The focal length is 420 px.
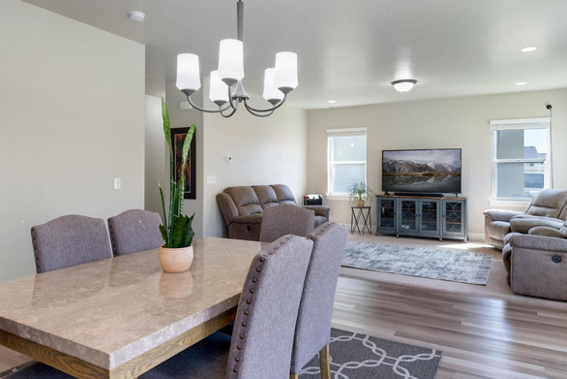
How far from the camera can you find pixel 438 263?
5.60m

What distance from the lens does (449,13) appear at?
353cm

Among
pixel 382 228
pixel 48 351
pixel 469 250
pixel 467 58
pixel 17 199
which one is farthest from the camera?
pixel 382 228

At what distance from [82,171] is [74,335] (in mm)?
2789

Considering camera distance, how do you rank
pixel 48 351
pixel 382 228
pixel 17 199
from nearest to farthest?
pixel 48 351, pixel 17 199, pixel 382 228

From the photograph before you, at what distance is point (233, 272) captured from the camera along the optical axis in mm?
1995

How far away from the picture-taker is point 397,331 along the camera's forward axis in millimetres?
3272

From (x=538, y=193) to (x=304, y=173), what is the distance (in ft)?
13.7

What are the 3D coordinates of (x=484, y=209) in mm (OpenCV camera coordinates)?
(3446, 343, 7527)

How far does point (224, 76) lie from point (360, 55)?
3.07 meters

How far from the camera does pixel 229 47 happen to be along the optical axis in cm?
206

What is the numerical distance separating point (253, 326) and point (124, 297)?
0.53 metres

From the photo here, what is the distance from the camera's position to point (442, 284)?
4.60m

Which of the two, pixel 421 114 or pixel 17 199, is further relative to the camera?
pixel 421 114

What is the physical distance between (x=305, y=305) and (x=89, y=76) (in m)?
3.01

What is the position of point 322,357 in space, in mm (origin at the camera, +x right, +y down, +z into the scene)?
(198, 873, 2244)

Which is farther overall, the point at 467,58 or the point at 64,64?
the point at 467,58

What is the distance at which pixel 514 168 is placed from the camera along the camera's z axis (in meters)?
7.34

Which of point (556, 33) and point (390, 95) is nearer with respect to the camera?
point (556, 33)

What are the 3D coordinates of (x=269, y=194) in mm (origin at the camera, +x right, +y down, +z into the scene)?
(-245, 72, 6800)

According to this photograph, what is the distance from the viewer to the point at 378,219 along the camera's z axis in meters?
7.90

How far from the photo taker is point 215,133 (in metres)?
5.90

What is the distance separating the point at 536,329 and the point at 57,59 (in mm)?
4387
